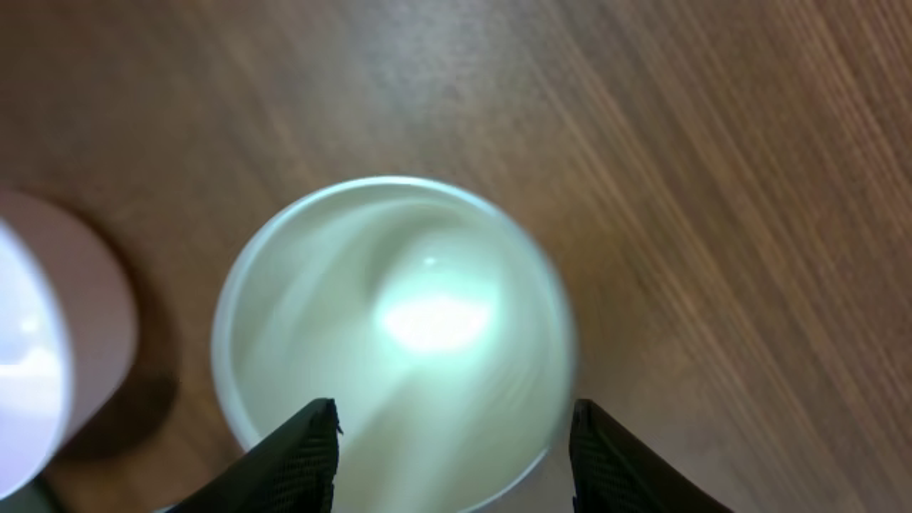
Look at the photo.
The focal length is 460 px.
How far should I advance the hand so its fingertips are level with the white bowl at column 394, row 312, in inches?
3.1
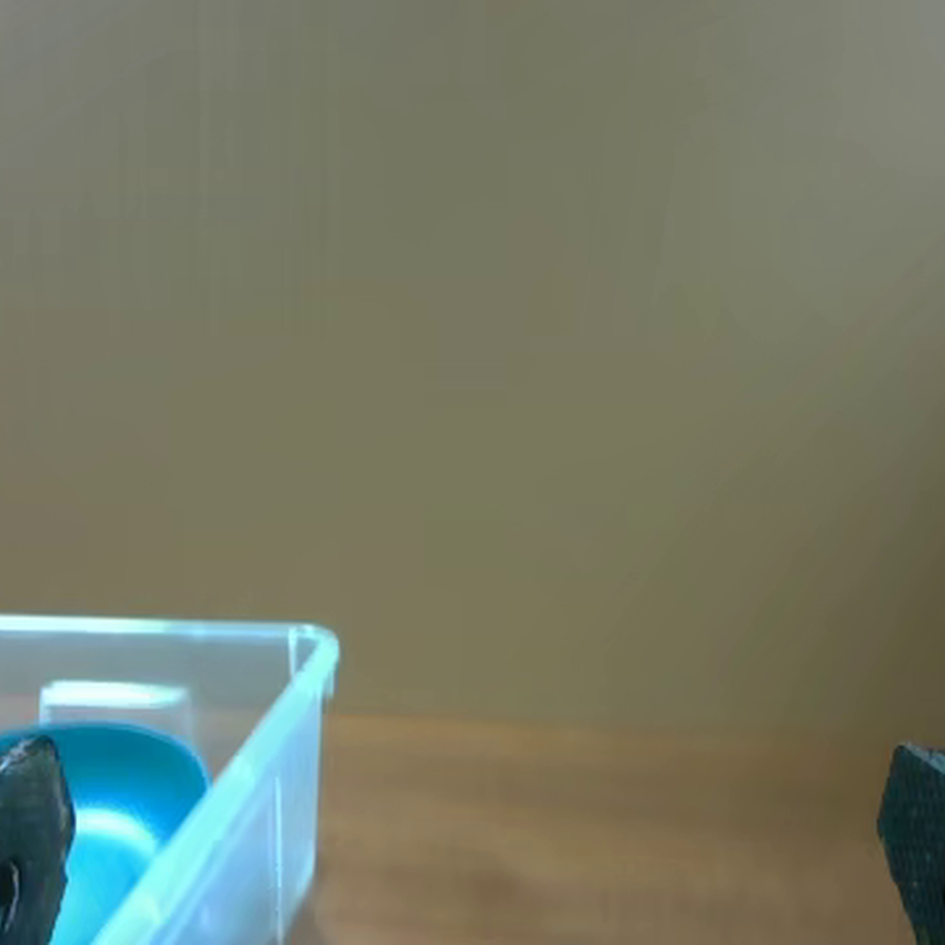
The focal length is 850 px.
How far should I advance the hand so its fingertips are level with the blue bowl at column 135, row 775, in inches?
10.9
